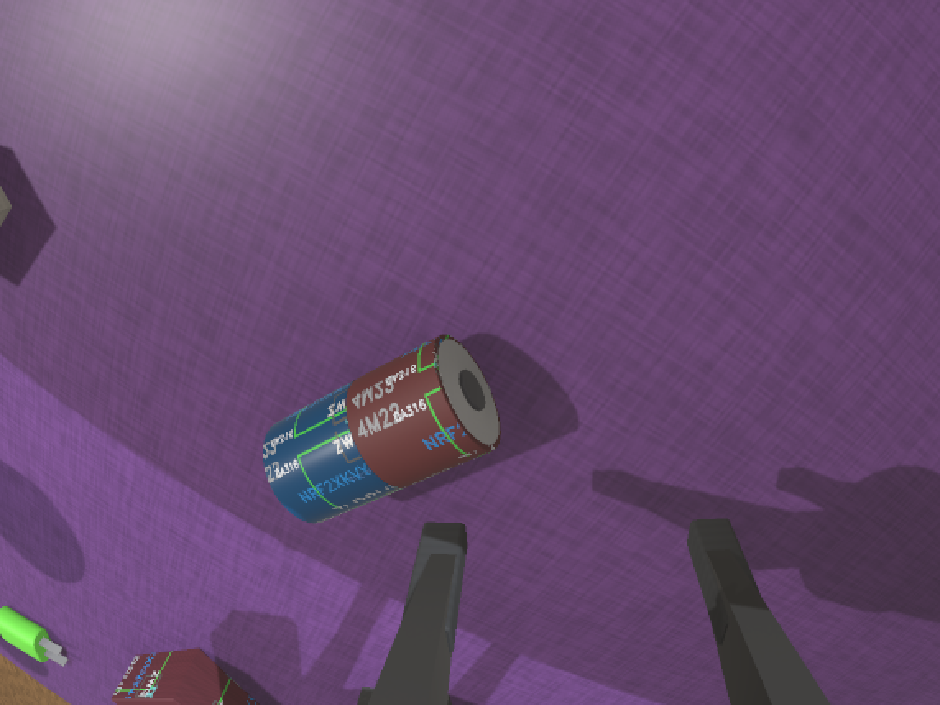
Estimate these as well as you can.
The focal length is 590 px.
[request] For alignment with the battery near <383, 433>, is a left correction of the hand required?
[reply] Yep
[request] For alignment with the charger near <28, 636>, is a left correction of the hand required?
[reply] Yep
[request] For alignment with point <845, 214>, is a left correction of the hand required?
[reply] Nope
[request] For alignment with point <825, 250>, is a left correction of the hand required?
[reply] Nope
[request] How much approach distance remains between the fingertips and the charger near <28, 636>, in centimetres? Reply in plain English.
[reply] The gripper's remaining advance to be level with the charger near <28, 636> is 5.4cm.
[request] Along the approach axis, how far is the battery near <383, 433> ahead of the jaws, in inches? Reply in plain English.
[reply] Looking down the gripper's axis, the fingertips are behind the battery near <383, 433> by 0.7in.
